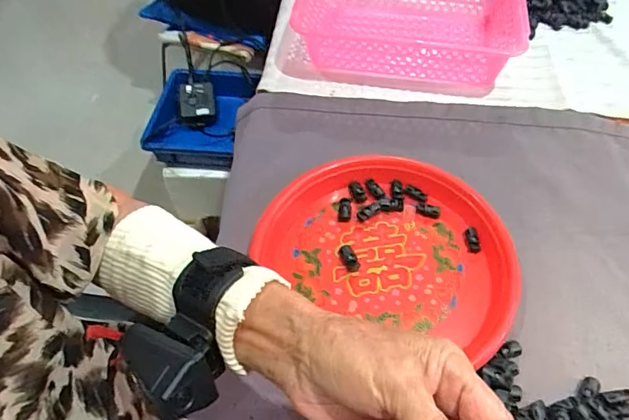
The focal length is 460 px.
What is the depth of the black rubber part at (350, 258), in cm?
47.1
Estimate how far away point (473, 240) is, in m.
0.485
